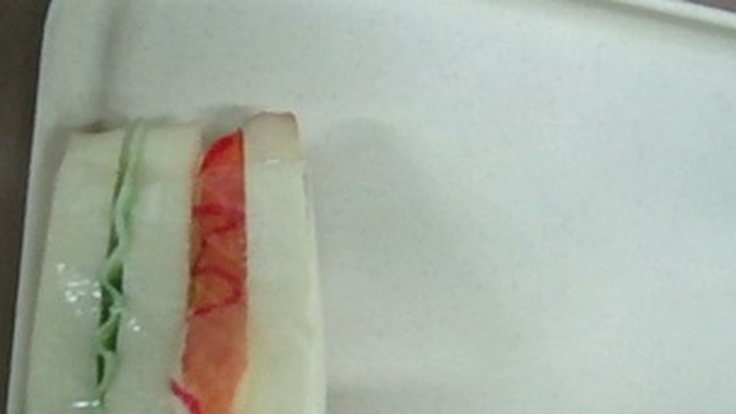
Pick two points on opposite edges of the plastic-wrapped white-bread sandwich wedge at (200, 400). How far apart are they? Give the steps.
Real span ≈ 5.0 cm
Opposite edges: (28, 392), (321, 407)
Span in the image = √((321 − 28)² + (407 − 392)²) = 293 px
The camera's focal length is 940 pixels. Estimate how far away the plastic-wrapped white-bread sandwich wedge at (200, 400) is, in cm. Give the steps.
Distance = focal length × real span / span in the image = 940 × 5.0 / 293 = 16.0 cm
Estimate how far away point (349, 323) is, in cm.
23.4
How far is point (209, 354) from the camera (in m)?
0.160
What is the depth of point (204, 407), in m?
0.157
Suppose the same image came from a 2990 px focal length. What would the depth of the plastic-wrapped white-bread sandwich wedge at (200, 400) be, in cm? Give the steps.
Distance = focal length × real span / span in the image = 2990 × 5.0 / 293 = 51.0 cm
